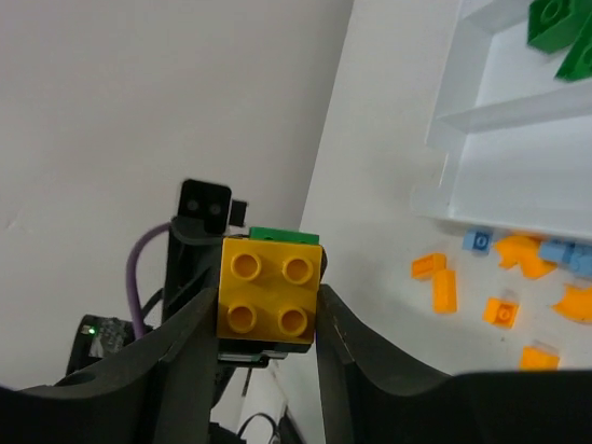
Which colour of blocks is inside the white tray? The green blocks are inside the white tray.
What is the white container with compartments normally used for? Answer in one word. Storage
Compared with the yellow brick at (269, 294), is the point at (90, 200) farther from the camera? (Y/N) Y.
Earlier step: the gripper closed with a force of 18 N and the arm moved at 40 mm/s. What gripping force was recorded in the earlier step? The gripper closed with a force of 18 N.
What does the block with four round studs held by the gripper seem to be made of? Hard plastic
